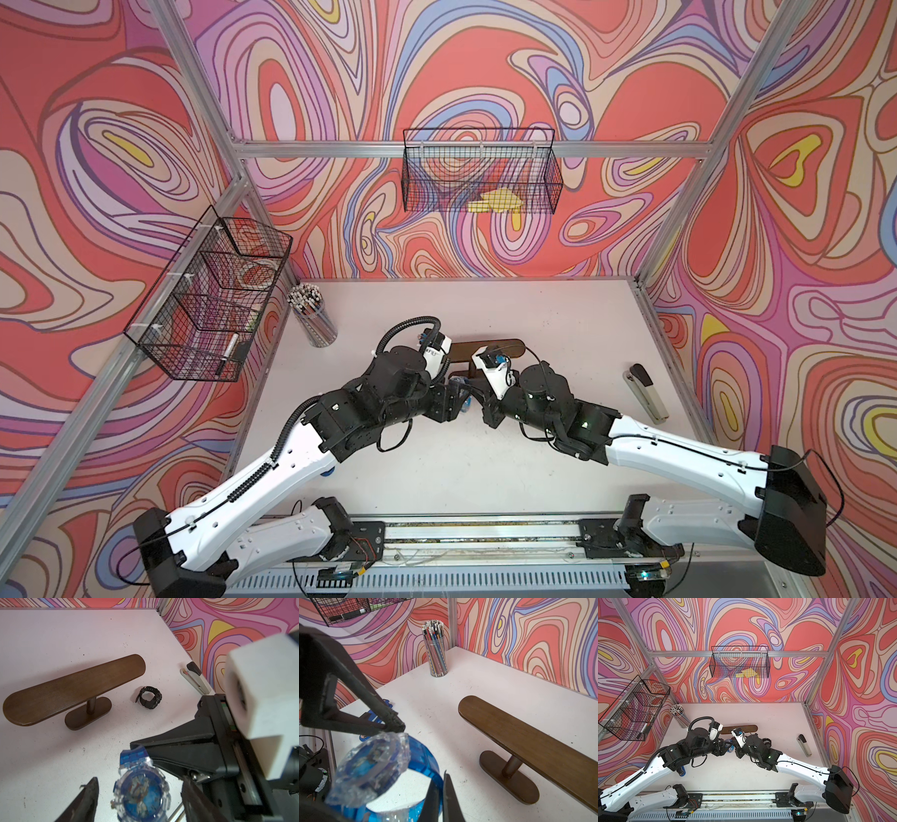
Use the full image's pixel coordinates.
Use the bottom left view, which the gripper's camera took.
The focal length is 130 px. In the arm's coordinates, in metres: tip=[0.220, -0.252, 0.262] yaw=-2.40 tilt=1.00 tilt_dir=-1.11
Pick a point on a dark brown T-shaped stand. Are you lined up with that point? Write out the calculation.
Dark brown T-shaped stand: at (73, 689)
Going straight down, the gripper lands at: (139, 784)
Gap right in the image: about -0.072 m
Gap up in the image: about 0.124 m
Image right, in the arm's axes = (cos(yaw), sin(yaw)) = (cos(-2.40), sin(-2.40)) = (-0.737, -0.675)
Image up, in the arm's axes = (-sin(yaw), cos(yaw)) = (0.675, -0.737)
Move = gap right * image right + gap up * image up = -0.072 * (-0.737, -0.675) + 0.124 * (0.675, -0.737) = (0.137, -0.043) m
Goal = tip + move = (0.220, -0.252) + (0.137, -0.043) = (0.357, -0.295) m
Distance to move = sqrt(0.137^2 + (-0.043)^2) = 0.144 m
Lined up (within 0.02 m)? 0.144 >= 0.02, so no
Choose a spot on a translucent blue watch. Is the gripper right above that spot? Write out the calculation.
Translucent blue watch: at (140, 794)
Going straight down, the gripper lands at: (139, 784)
Gap right in the image: about 0.000 m
Gap up in the image: about -0.006 m
Image right, in the arm's axes = (cos(yaw), sin(yaw)) = (cos(-2.40), sin(-2.40)) = (-0.737, -0.675)
Image up, in the arm's axes = (-sin(yaw), cos(yaw)) = (0.675, -0.737)
Move = gap right * image right + gap up * image up = 0.000 * (-0.737, -0.675) + (-0.006) * (0.675, -0.737) = (-0.004, 0.004) m
Goal = tip + move = (0.220, -0.252) + (-0.004, 0.004) = (0.216, -0.248) m
Distance to move = sqrt((-0.004)^2 + 0.004^2) = 0.006 m
Lined up (within 0.02 m)? 0.006 < 0.02, so yes
